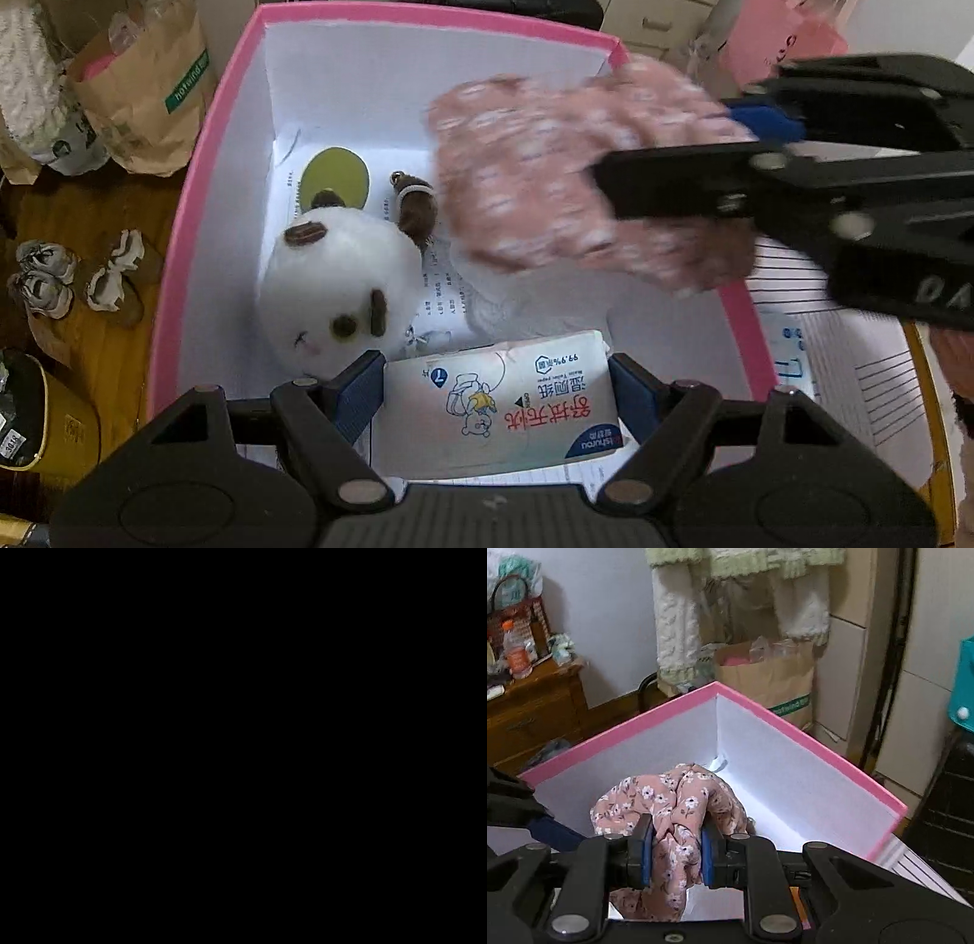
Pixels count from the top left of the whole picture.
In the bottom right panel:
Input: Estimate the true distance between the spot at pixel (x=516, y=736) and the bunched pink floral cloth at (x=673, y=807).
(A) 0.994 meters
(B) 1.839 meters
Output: (A)
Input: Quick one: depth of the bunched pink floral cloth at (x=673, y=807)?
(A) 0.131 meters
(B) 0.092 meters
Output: (A)
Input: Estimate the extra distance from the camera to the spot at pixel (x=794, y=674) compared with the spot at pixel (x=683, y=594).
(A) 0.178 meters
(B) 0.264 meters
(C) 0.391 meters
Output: (B)
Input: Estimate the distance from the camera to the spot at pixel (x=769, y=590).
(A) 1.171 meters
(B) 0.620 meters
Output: (A)
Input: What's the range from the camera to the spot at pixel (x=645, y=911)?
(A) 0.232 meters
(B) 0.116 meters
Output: (B)
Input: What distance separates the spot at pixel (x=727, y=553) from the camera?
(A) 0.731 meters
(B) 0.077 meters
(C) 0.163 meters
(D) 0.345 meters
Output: (A)
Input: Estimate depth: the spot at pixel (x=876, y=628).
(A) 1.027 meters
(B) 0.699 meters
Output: (A)
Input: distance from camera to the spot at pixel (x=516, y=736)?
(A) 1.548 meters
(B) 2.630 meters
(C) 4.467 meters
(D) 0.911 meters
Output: (D)
